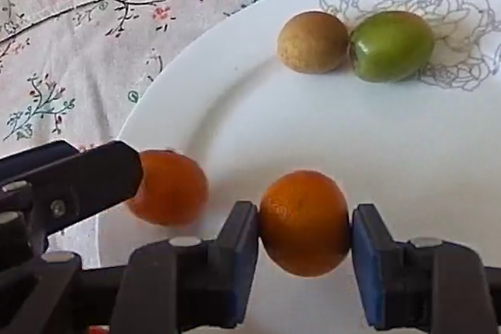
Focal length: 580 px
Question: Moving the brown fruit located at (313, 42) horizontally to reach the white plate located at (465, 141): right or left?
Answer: Right.

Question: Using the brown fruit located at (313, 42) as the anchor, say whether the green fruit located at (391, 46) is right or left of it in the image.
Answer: Right.

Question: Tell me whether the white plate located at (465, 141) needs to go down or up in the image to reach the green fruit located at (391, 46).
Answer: Up.

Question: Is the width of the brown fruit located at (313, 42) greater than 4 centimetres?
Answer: No.

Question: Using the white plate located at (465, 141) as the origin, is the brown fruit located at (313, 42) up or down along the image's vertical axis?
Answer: Up.

